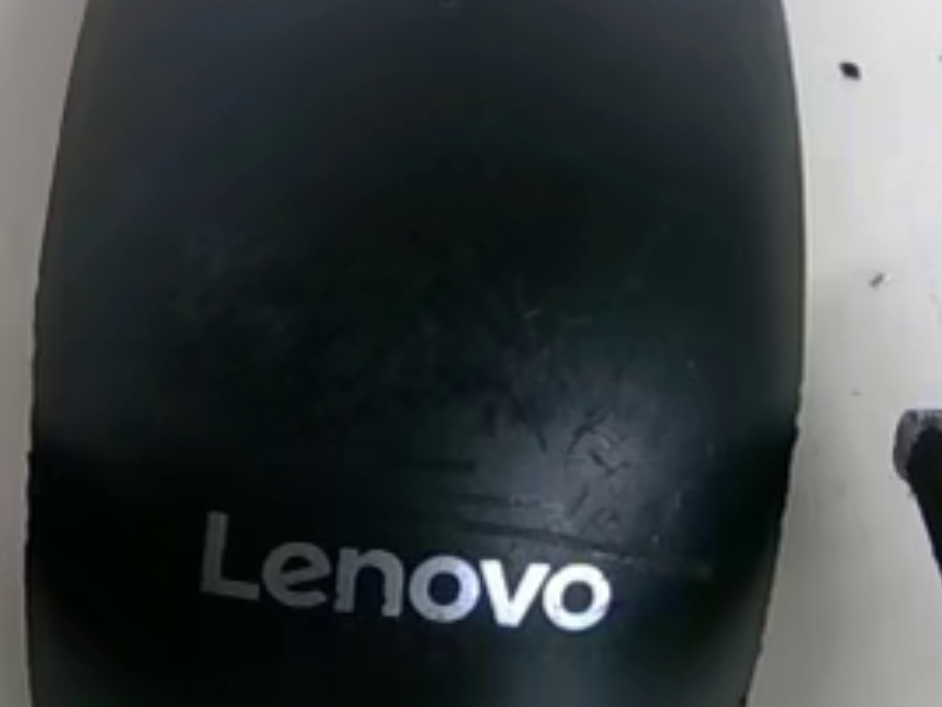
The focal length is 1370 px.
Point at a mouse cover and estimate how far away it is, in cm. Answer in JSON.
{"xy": [428, 348], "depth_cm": 9.1}
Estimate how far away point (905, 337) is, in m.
0.12
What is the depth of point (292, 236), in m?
0.09
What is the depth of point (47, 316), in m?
0.10
